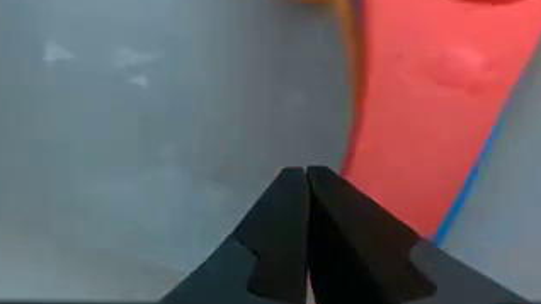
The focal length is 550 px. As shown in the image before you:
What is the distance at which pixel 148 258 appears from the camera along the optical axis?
0.153 metres

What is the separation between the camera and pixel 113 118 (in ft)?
0.457

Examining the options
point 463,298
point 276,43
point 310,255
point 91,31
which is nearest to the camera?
point 463,298

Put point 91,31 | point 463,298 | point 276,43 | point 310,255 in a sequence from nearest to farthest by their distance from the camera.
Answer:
1. point 463,298
2. point 310,255
3. point 91,31
4. point 276,43

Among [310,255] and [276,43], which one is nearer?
[310,255]

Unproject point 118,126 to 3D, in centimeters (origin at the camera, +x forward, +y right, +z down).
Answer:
(14.0, -3.9, -0.7)

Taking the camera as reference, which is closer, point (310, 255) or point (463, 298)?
point (463, 298)

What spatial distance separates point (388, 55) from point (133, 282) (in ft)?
0.308

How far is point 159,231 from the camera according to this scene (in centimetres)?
15.2

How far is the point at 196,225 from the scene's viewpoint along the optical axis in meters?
0.157

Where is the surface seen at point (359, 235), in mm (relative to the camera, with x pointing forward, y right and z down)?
(77, 12, 11)

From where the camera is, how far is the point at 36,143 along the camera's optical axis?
0.133m

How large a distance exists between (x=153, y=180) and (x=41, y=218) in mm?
29

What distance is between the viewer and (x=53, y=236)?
14.0cm

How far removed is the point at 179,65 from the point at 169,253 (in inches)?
2.07

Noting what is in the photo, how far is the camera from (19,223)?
0.136 meters

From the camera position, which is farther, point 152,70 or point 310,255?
point 152,70

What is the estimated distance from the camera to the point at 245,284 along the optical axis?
6.3 centimetres

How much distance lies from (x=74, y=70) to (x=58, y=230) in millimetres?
41

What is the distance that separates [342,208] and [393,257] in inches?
0.68

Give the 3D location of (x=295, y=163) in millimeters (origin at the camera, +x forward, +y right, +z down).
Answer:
(166, 7, 3)

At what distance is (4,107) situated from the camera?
5.02 inches
